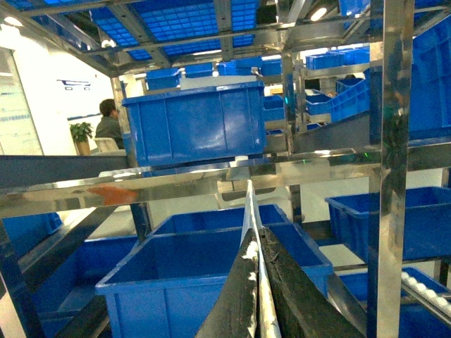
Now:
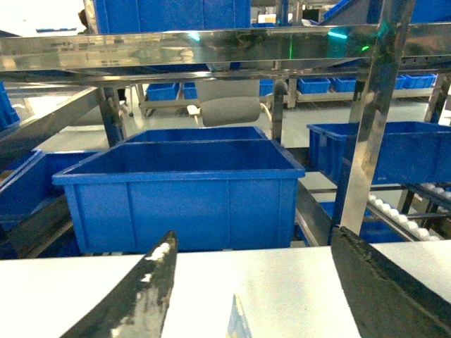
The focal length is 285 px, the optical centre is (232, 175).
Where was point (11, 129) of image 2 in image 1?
[56, 236]
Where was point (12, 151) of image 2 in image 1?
[56, 258]
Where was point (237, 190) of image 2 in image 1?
hidden
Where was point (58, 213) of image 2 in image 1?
[94, 312]
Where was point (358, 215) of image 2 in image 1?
[394, 313]
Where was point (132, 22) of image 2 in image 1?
[163, 138]
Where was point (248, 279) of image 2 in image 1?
out of view
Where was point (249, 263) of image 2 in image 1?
out of view
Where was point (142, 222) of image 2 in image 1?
[179, 326]
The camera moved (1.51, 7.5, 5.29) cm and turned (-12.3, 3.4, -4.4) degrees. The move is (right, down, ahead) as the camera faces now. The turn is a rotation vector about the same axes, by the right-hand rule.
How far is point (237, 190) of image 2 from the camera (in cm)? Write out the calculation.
In image 1: hidden, so can't triangulate
Depth by eye ≈ 53.1 cm
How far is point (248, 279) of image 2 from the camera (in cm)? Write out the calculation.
In image 1: out of view, so can't triangulate
Depth by eye ≈ 44.3 cm
